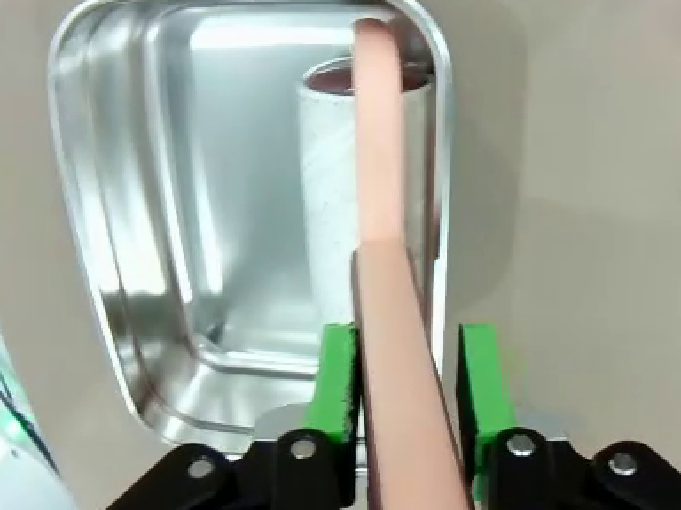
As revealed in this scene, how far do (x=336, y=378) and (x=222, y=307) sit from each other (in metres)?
0.169

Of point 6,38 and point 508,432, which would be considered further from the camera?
point 6,38

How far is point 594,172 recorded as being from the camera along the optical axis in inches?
9.10

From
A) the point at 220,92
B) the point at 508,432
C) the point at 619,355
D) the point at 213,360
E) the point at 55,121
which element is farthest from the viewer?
the point at 213,360

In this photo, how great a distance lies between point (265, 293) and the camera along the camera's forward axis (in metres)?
0.282

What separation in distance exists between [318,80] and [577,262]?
0.131 metres

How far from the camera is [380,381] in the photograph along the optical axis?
0.127 meters

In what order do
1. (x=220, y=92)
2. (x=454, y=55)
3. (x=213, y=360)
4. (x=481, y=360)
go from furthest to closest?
(x=213, y=360) > (x=220, y=92) > (x=454, y=55) > (x=481, y=360)

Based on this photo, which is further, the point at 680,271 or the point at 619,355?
the point at 619,355

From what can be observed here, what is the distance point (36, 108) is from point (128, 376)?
0.407 ft

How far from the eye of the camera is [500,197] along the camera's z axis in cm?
24.3

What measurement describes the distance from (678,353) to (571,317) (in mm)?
57

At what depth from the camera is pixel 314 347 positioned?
0.948 feet

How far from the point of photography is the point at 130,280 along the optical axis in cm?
24.8

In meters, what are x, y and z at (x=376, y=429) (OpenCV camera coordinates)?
(0.006, 0.033, 0.117)

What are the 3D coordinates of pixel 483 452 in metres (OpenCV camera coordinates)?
(0.025, 0.036, 0.110)

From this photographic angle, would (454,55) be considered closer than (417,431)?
No

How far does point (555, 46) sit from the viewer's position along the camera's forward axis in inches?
8.33

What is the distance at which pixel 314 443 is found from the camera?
0.109 metres

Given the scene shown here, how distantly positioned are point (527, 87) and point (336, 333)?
0.129 m

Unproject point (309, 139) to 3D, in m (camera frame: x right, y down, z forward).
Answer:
(-0.010, -0.036, 0.199)

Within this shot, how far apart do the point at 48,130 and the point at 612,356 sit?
0.273m

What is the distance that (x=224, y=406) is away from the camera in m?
0.278
